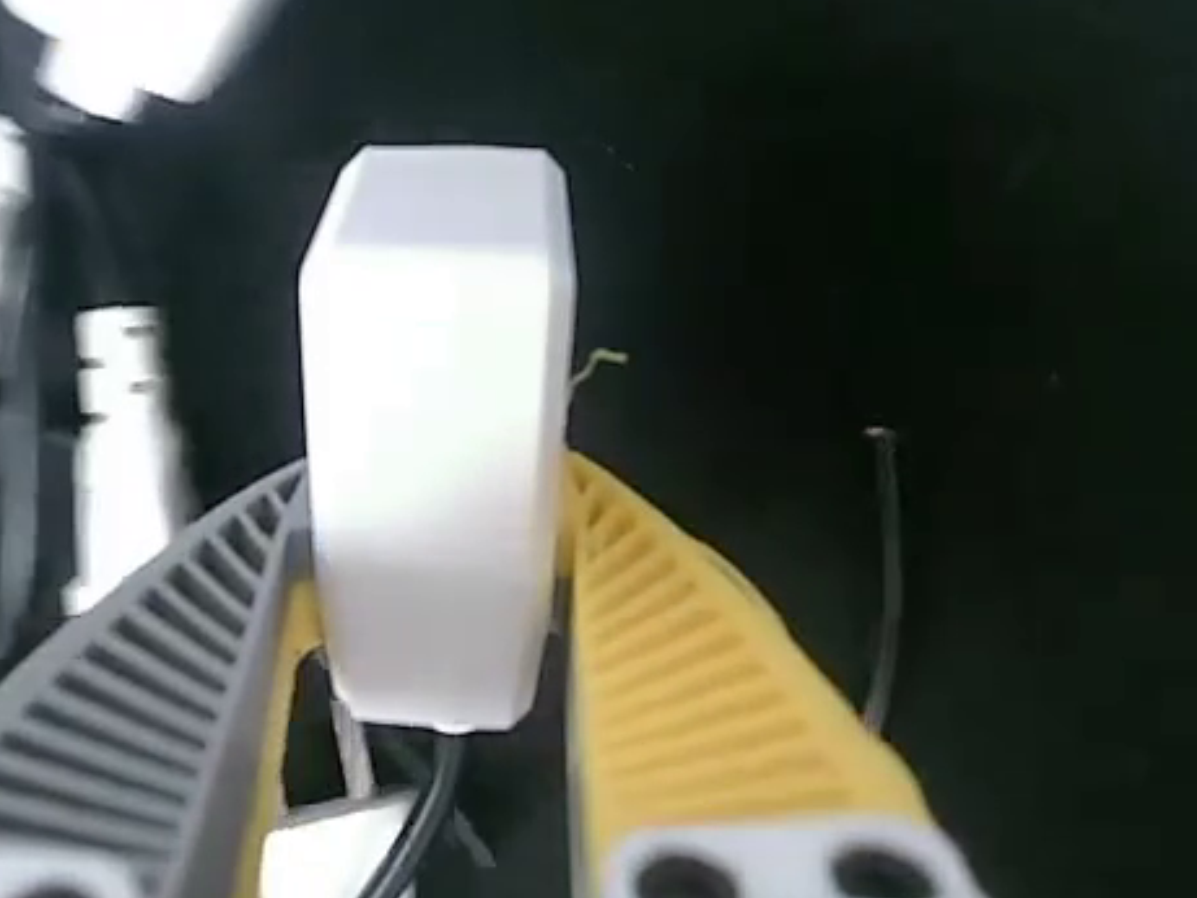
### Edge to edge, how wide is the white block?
About 0.9 inches.

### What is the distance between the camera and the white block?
About 4.0 inches.

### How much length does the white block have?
About 2.3 inches.

